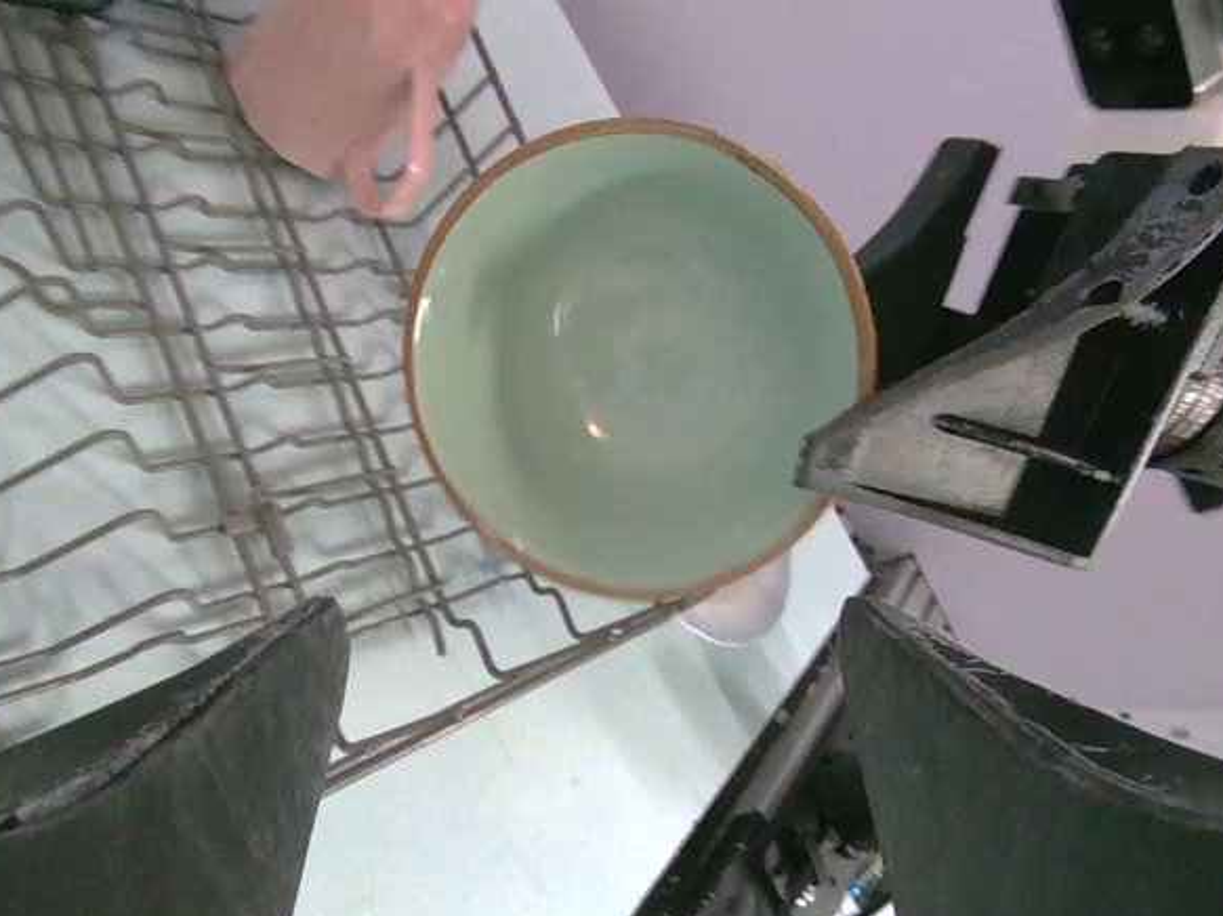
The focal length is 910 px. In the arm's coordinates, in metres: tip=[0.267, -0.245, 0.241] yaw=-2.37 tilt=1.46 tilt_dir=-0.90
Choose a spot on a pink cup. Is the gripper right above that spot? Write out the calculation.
Pink cup: pixel (345, 61)
Where the gripper would land: (98, 825)
Gap right in the picture ≈ -0.007 m (as if seen from straight overhead; perspective puts the point's pixel right of the landing spot)
Gap up in the picture ≈ 0.319 m
Picture right, in the arm's axes = (cos(yaw), sin(yaw)) = (cos(-2.37), sin(-2.37)) = (-0.717, -0.697)
Picture up, in the arm's axes = (-sin(yaw), cos(yaw)) = (0.697, -0.717)
Move = gap right * picture right + gap up * picture up = -0.007 * (-0.717, -0.697) + 0.319 * (0.697, -0.717) = (0.227, -0.224) m
New position = tip + move = (0.267, -0.245) + (0.227, -0.224) = (0.494, -0.469) m
Length of the move = sqrt(0.227^2 + (-0.224)^2) = 0.319 m
Lined up (within 0.02 m)? 0.319 >= 0.02, so no
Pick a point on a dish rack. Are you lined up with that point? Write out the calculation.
Dish rack: pixel (61, 440)
Where the gripper would land: (98, 825)
Gap right in the picture ≈ -0.048 m
Gap up in the picture ≈ 0.128 m
Picture right, in the arm's axes = (cos(yaw), sin(yaw)) = (cos(-2.37), sin(-2.37)) = (-0.717, -0.697)
Picture up, in the arm's axes = (-sin(yaw), cos(yaw)) = (0.697, -0.717)
Move = gap right * picture right + gap up * picture up = -0.048 * (-0.717, -0.697) + 0.128 * (0.697, -0.717) = (0.124, -0.058) m
New position = tip + move = (0.267, -0.245) + (0.124, -0.058) = (0.391, -0.303) m
Length of the move = sqrt(0.124^2 + (-0.058)^2) = 0.137 m
Lined up (within 0.02 m)? 0.137 >= 0.02, so no
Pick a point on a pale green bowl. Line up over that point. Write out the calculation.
Pale green bowl: pixel (644, 341)
Where the gripper would land: (98, 825)
Gap right in the picture ≈ 0.046 m
Gap up in the picture ≈ 0.105 m
Picture right, in the arm's axes = (cos(yaw), sin(yaw)) = (cos(-2.37), sin(-2.37)) = (-0.717, -0.697)
Picture up, in the arm's axes = (-sin(yaw), cos(yaw)) = (0.697, -0.717)
Move = gap right * picture right + gap up * picture up = 0.046 * (-0.717, -0.697) + 0.105 * (0.697, -0.717) = (0.040, -0.107) m
New position = tip + move = (0.267, -0.245) + (0.040, -0.107) = (0.307, -0.352) m
Length of the move = sqrt(0.040^2 + (-0.107)^2) = 0.114 m
Lined up before the move (within 0.02 m)? 0.114 >= 0.02, so no
